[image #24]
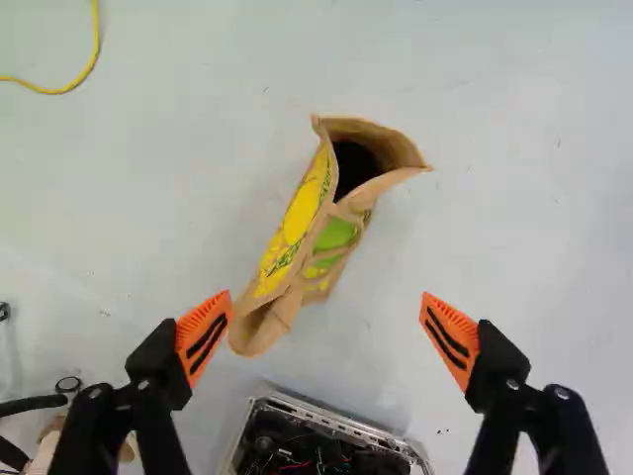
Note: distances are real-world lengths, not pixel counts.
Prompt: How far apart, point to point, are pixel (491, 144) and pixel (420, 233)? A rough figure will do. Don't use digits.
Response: thirteen inches

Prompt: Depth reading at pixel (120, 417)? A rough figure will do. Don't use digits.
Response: four inches

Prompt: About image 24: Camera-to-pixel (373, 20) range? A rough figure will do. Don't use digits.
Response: twenty-five inches

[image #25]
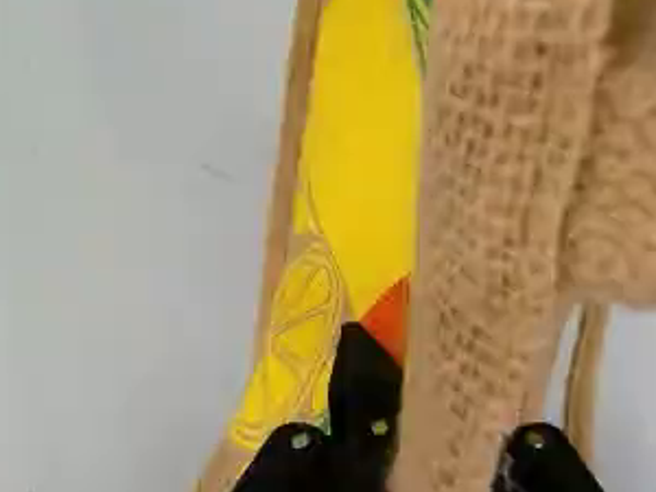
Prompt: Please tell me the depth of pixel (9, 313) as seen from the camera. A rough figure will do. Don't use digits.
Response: thirty-one inches

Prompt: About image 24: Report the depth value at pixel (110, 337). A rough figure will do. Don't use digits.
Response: thirty inches

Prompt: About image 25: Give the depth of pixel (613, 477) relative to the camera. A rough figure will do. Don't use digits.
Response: twenty-six inches

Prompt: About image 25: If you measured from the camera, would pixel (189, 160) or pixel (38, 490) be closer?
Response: pixel (189, 160)

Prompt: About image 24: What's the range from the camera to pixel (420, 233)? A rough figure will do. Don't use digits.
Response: twenty-eight inches

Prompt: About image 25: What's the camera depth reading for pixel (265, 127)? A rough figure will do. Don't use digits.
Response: twenty-six inches

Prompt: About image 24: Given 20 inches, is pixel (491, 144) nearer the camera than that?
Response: no

